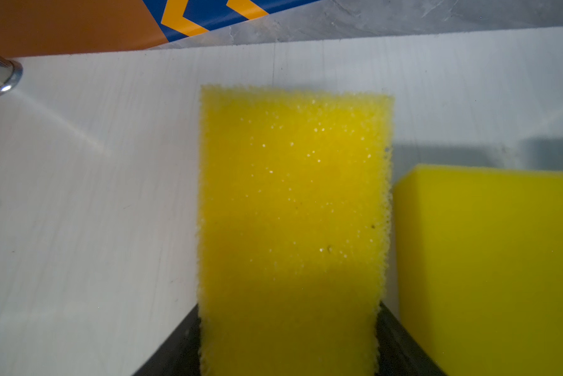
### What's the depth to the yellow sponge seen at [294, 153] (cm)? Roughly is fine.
7 cm.

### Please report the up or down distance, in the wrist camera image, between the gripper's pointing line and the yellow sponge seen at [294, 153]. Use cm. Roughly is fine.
Up: 6 cm.

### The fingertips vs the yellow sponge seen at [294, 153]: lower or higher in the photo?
Lower.

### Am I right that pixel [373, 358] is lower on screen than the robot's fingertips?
Yes.

